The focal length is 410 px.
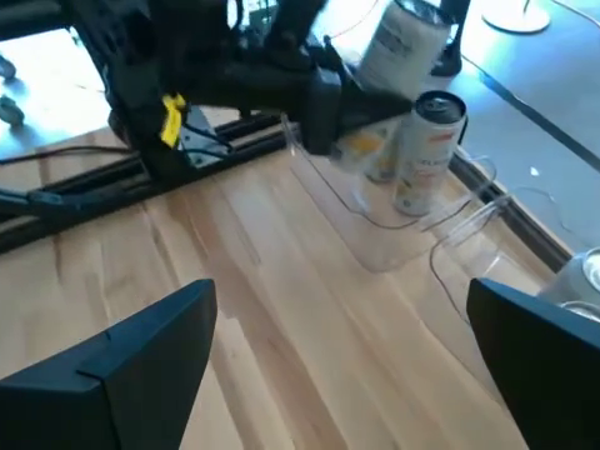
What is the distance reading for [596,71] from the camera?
83.26 inches

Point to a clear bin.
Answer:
(400, 219)

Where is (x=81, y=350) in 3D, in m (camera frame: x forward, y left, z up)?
(0.067, 0.036, -0.021)

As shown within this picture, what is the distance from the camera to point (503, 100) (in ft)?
6.588

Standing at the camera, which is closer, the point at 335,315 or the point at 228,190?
the point at 335,315

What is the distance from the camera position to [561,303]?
0.354 meters

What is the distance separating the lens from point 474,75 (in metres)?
2.140

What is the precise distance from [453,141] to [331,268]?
0.201 metres

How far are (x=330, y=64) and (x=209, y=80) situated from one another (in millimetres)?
99

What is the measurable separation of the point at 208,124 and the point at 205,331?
1.906ft

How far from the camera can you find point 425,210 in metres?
0.532

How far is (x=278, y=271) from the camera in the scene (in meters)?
0.499

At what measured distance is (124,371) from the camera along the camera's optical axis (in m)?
0.064

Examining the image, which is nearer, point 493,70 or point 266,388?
point 266,388

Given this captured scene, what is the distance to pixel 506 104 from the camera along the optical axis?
1987 mm

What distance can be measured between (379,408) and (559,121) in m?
2.004

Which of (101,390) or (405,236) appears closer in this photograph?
(101,390)

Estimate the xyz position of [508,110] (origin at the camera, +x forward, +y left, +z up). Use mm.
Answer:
(1960, -1022, 561)
